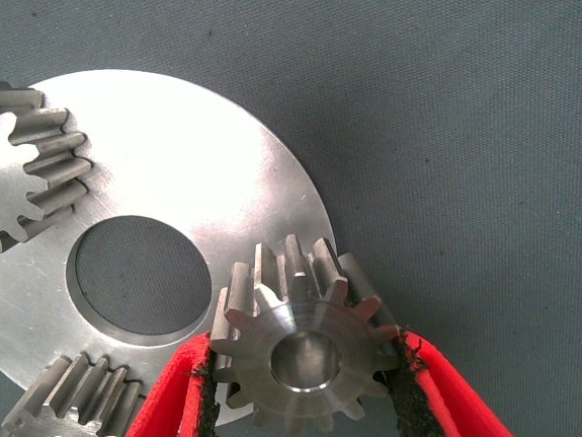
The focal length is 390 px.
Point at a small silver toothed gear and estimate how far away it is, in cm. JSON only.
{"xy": [301, 350], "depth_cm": 8.8}
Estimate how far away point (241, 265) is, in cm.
10.1
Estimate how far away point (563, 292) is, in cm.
14.4
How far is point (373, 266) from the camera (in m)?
0.14
